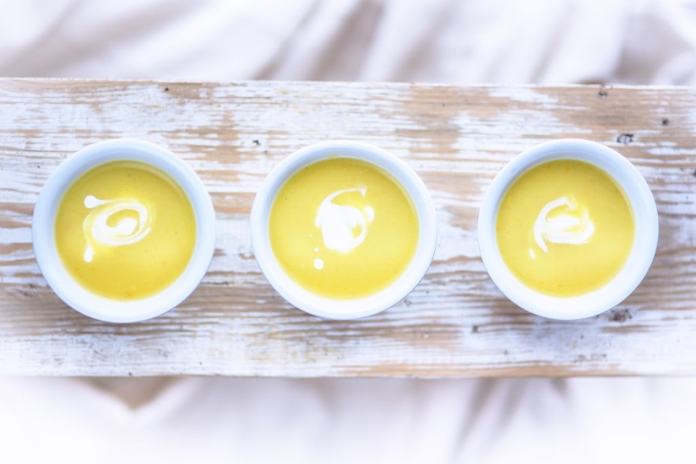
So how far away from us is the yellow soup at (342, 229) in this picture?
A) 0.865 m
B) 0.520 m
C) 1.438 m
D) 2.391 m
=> B) 0.520 m
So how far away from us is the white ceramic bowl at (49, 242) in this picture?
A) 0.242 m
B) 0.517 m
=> B) 0.517 m
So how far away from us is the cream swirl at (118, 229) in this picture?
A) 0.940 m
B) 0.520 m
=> B) 0.520 m
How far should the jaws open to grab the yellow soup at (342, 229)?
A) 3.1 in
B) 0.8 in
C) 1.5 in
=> A) 3.1 in
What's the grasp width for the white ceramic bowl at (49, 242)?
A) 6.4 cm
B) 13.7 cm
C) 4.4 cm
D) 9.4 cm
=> D) 9.4 cm
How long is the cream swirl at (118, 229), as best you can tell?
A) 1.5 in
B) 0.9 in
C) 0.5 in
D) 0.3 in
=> A) 1.5 in
